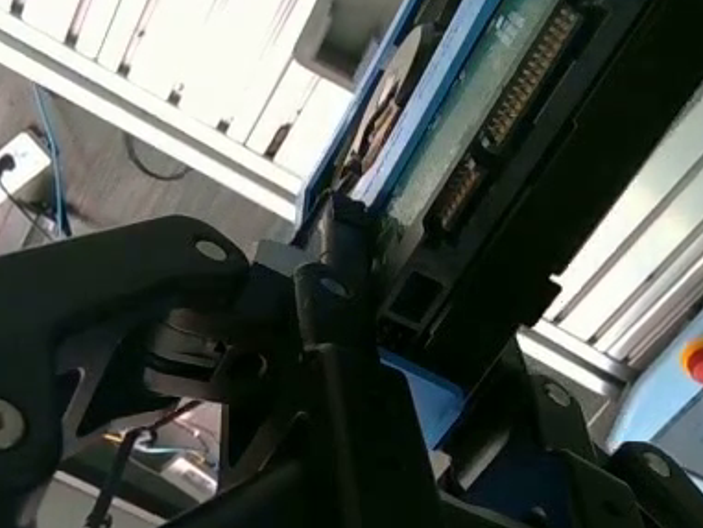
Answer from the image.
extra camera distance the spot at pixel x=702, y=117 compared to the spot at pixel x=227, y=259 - 16.8 in
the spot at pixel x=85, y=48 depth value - 21.0 in
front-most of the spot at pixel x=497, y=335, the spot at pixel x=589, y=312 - the spot at pixel x=497, y=335
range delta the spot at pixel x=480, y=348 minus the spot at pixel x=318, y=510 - 1.6 in
